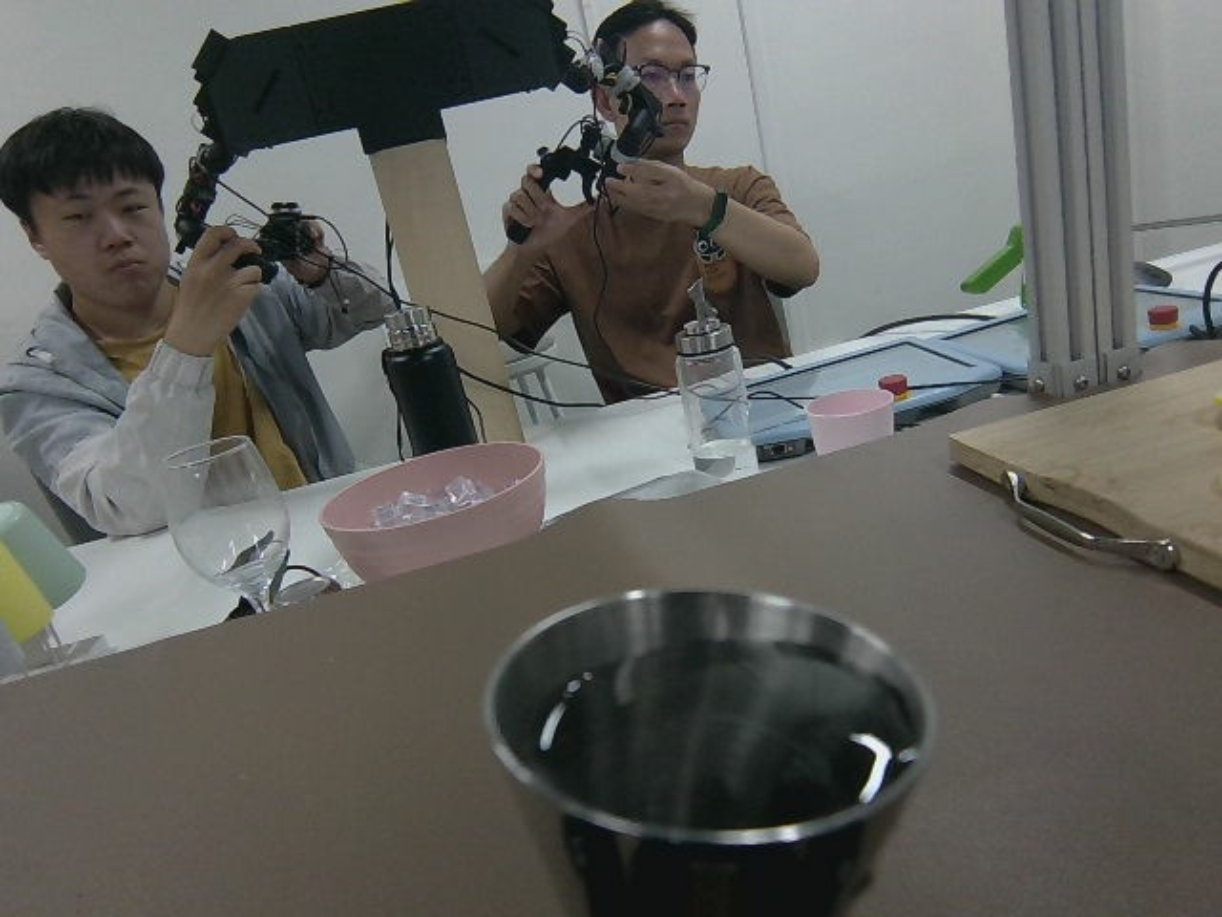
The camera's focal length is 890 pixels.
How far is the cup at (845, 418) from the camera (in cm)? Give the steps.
True size ≈ 6.9 cm
Edge pixels: (811, 428), (892, 407)
Size in the image = √((892 - 811)² + (428 - 407)²) = 84 px
Depth = focal length × true size / size in the image = 890 × 6.9 / 84 = 73.1 cm
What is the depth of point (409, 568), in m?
0.69
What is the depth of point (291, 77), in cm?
100.6
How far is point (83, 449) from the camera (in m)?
1.20
